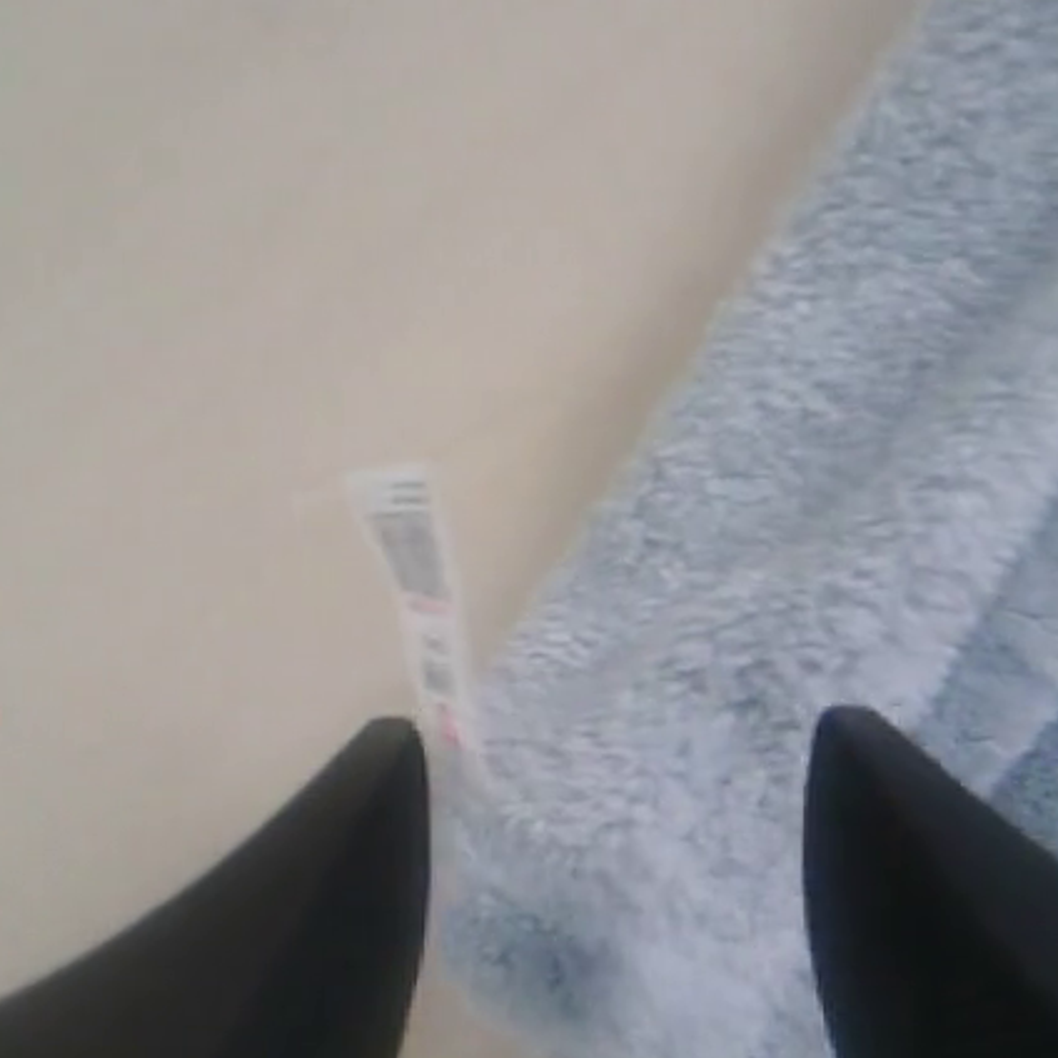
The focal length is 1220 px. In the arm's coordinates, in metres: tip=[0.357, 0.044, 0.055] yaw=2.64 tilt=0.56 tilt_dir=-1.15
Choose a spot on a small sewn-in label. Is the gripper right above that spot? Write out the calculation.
Small sewn-in label: at (415, 575)
Spot straight below the gripper: (783, 764)
Gap right in the picture ≈ -0.080 m
Gap up in the picture ≈ 0.020 m
Picture right, in the arm's axes = (cos(yaw), sin(yaw)) = (cos(2.64), sin(2.64)) = (-0.877, 0.481)
Picture up, in the arm's axes = (-sin(yaw), cos(yaw)) = (-0.481, -0.877)
Move = gap right × picture right + gap up × picture up = -0.080 × (-0.877, 0.481) + 0.020 × (-0.481, -0.877) = (0.061, -0.056) m
Goal = tip + move = (0.357, 0.044) + (0.061, -0.056) = (0.418, -0.012) m
Distance to move = √(0.061² + (-0.056)²) = 0.083 m
Lined up (within 0.02 m)? 0.083 ≥ 0.02, so no
